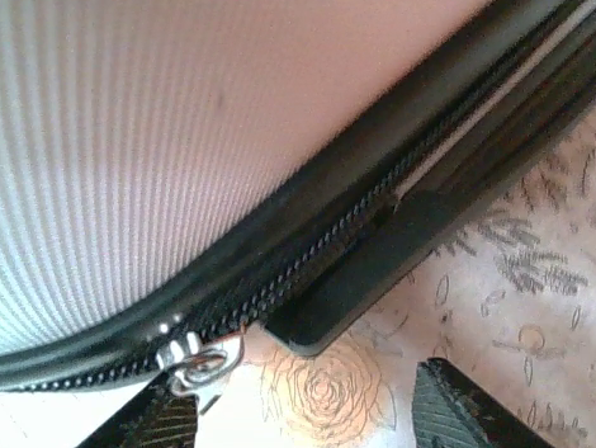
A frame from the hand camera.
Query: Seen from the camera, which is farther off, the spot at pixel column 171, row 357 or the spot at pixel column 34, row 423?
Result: the spot at pixel column 34, row 423
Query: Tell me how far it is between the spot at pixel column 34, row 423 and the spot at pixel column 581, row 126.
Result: about 248 millimeters
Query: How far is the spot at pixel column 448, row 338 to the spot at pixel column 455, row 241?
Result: about 38 millimeters
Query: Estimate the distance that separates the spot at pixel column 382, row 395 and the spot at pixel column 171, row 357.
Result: about 108 millimeters
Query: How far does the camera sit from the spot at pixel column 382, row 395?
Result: about 173 millimeters
